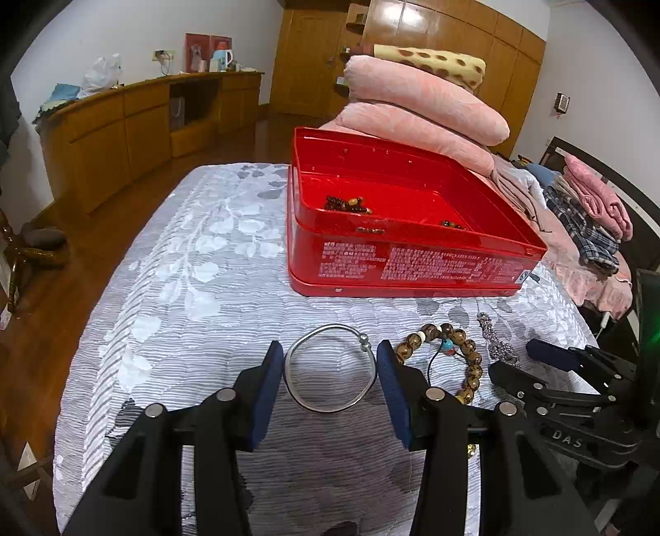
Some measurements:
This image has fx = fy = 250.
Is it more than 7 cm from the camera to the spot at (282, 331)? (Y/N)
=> Y
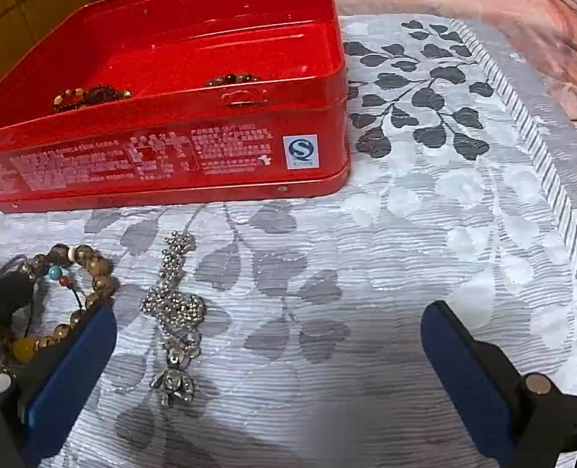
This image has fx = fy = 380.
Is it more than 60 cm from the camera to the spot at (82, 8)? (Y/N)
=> N
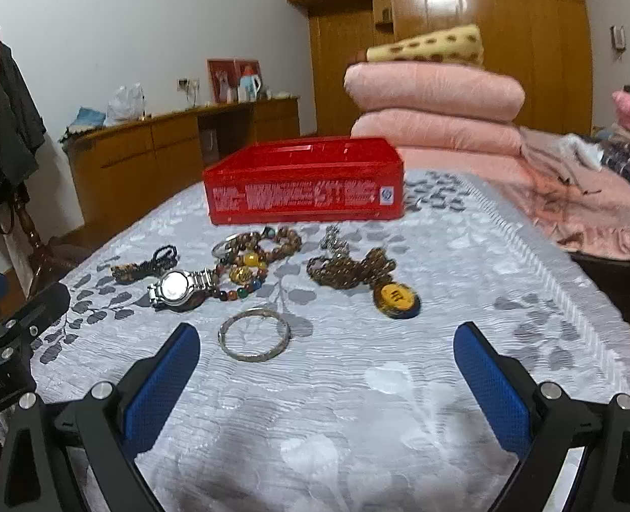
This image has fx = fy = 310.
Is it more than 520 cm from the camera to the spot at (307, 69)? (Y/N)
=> N
